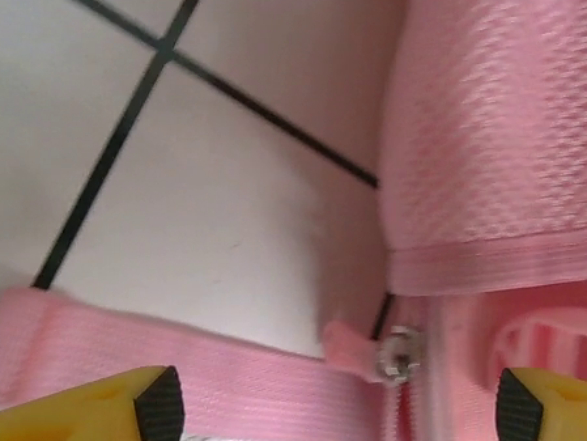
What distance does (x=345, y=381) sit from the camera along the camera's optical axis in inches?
6.54

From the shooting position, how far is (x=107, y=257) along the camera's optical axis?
0.131 m

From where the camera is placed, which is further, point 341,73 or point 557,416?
point 341,73

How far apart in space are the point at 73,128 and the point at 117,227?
2.6 cm

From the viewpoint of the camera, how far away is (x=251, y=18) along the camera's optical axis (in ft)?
0.483

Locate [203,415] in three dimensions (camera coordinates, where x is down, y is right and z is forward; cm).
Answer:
(5.3, -2.4, 14.3)

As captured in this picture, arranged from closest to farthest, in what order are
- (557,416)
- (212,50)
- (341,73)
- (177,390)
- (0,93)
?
(557,416)
(177,390)
(0,93)
(212,50)
(341,73)

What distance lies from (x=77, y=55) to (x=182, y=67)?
0.025 meters

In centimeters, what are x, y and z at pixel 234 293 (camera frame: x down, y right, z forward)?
(2.0, -1.6, 14.7)

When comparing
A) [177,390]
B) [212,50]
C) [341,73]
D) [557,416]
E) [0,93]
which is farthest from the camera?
[341,73]

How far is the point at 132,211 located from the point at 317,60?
0.071 m

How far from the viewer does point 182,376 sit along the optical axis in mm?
141

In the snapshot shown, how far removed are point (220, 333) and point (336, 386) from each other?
1.74 inches

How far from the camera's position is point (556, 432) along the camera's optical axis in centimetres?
7.1

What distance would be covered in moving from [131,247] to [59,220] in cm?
1.8

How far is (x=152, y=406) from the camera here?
0.275 feet

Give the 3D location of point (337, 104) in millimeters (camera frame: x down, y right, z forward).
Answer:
(-37, 14, 162)

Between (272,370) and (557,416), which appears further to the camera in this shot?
(272,370)

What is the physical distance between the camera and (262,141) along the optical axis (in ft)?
0.492

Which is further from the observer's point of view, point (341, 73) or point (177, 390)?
point (341, 73)

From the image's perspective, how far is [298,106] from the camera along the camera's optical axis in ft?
0.509

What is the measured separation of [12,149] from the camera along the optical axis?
0.395ft

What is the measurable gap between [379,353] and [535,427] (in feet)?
0.265
